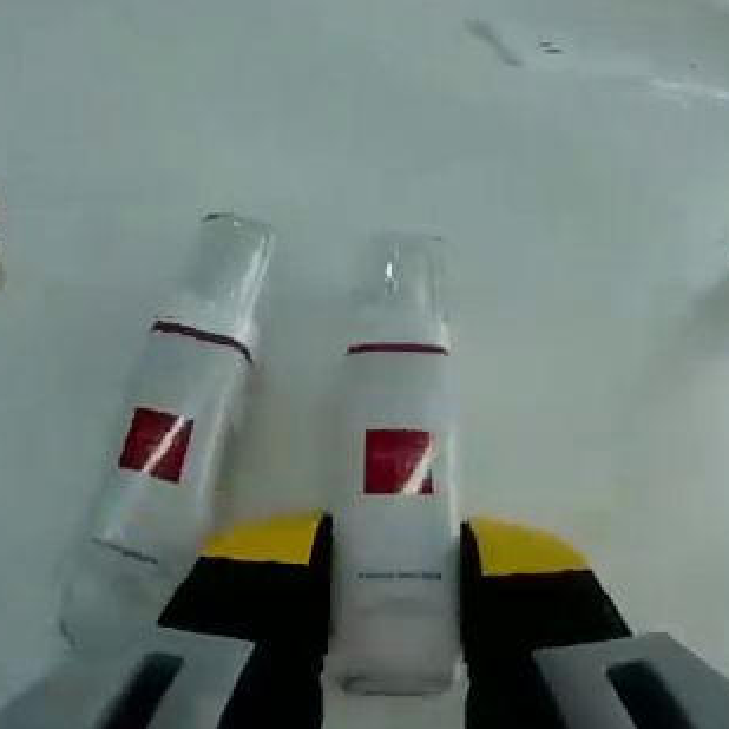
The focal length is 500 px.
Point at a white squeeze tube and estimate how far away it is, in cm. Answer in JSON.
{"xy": [397, 484], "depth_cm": 10.2}
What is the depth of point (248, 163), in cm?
20.1
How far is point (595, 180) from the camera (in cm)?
24.1
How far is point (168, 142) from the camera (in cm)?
20.0
